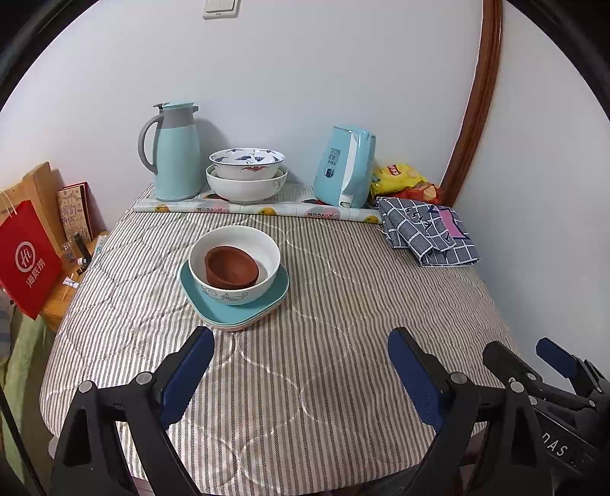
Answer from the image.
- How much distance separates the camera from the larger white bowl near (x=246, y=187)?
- 46.0 centimetres.
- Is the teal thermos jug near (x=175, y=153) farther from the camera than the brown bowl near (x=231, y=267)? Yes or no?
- Yes.
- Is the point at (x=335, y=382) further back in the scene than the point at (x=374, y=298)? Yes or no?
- No.
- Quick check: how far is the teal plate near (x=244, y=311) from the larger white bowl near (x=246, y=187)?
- 27.4 centimetres.
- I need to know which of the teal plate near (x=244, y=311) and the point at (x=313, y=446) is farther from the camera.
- The teal plate near (x=244, y=311).
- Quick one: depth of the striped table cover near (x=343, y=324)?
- 33.7 centimetres.
